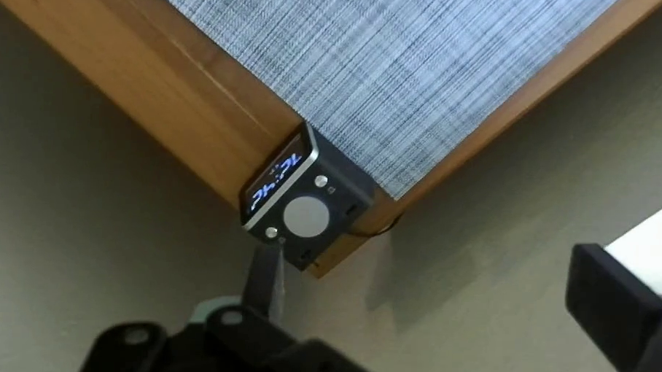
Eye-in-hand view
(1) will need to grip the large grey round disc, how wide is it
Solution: 4 cm.
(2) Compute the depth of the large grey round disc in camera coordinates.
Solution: 45 cm.
